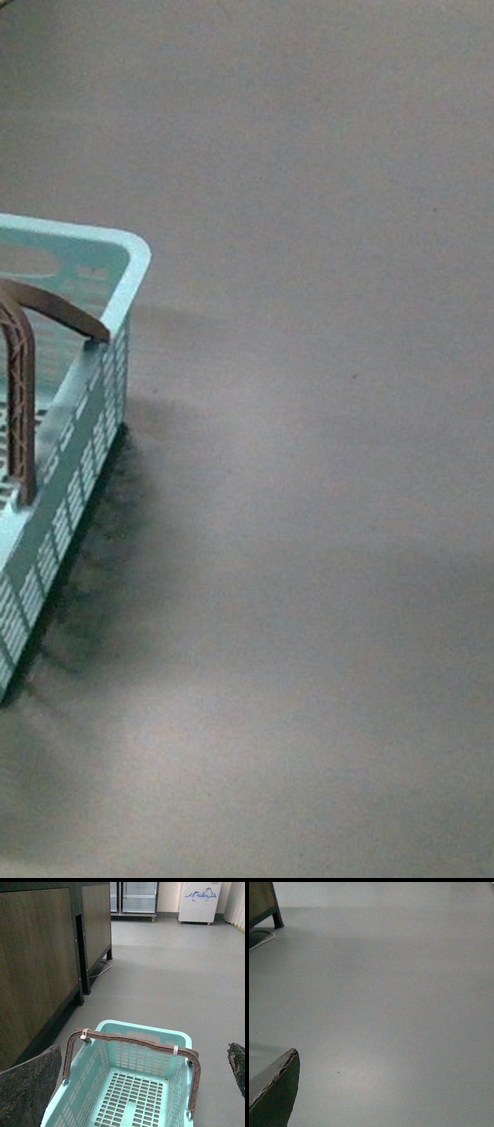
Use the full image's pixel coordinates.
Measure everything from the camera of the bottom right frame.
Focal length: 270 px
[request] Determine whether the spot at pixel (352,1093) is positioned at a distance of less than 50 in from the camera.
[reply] Yes
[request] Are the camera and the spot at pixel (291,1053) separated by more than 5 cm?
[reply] Yes
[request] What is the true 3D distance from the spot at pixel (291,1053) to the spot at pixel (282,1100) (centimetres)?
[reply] 1.6 cm
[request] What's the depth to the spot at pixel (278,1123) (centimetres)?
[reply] 8.6 cm
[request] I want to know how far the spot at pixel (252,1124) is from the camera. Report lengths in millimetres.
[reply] 74 mm
